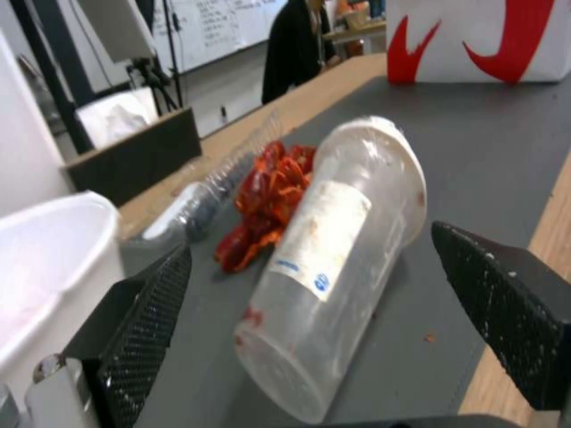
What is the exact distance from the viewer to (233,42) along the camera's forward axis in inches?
100.05

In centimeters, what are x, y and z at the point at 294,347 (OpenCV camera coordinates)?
(0.4, 4.2, 12.3)

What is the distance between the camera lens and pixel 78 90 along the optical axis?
631 mm

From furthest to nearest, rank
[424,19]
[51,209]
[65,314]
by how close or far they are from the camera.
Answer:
[424,19] → [51,209] → [65,314]

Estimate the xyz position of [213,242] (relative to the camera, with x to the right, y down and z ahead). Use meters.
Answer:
(-0.078, 0.021, 0.319)

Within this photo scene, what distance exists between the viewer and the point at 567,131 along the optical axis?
312 millimetres

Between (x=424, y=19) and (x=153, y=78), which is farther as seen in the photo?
(x=153, y=78)

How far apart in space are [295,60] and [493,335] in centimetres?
189.7

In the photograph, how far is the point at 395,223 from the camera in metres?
0.169

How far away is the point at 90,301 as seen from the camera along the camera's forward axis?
148 mm

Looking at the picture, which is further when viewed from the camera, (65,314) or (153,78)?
(153,78)

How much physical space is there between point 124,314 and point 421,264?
204mm

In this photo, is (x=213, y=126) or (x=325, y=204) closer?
(x=325, y=204)

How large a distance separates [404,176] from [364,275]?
0.064 m

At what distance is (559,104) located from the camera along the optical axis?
361 mm

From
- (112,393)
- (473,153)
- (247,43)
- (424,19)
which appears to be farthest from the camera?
(247,43)

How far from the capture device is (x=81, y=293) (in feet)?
0.456

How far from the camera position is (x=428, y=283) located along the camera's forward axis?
0.205 meters

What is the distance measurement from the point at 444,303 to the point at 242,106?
9.574 feet

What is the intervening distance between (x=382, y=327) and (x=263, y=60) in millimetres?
3070

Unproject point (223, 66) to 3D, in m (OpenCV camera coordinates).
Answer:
(-0.568, -1.056, 2.690)

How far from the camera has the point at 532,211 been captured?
23.3 cm
